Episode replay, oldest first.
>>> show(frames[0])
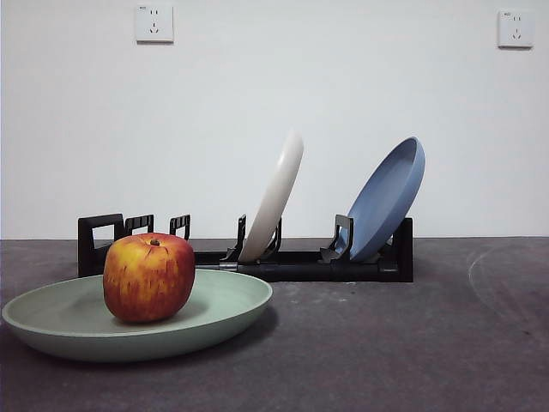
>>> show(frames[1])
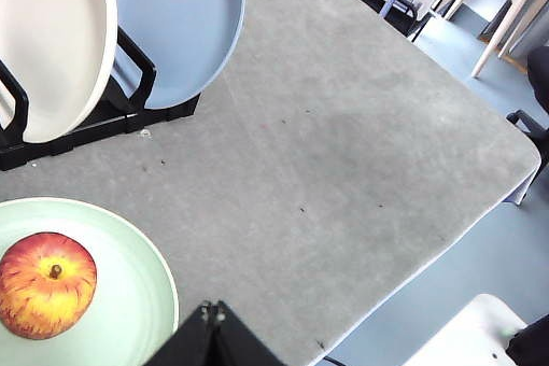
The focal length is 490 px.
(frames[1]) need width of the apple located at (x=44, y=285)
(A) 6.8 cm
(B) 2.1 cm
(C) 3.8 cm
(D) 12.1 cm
A
